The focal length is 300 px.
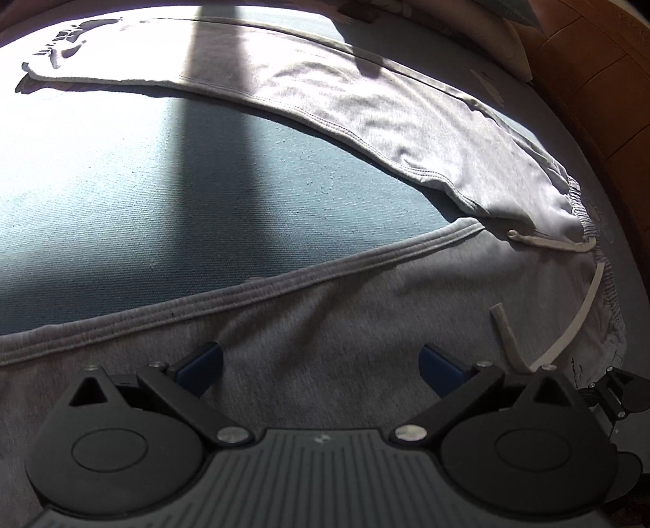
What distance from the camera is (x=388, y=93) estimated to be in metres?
0.32

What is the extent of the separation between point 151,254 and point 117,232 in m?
0.03

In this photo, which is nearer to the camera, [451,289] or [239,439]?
[239,439]

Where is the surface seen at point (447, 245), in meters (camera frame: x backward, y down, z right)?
(-0.231, -0.023, 0.102)

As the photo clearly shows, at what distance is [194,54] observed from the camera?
25.0 cm

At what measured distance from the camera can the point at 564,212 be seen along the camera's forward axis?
1.167 feet

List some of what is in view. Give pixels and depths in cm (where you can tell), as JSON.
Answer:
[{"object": "pale pillow", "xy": [479, 36], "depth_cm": 58.9}, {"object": "waistband", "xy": [585, 211]}, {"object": "wooden headboard", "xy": [601, 81]}, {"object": "blue-green bed cover", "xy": [183, 190], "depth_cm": 18.3}]

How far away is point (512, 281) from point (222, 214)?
0.821 ft

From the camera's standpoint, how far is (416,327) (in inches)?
7.56

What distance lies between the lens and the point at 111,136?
18.1cm

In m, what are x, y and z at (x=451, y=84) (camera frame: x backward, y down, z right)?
(-0.410, -0.325, 0.221)

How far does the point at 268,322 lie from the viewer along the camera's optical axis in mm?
165

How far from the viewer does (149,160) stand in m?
0.18

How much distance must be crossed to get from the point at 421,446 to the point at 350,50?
0.45 m

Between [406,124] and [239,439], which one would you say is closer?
[239,439]

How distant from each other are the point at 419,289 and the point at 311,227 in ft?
0.28

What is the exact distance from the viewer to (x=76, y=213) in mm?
152

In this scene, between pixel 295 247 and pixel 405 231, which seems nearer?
pixel 295 247
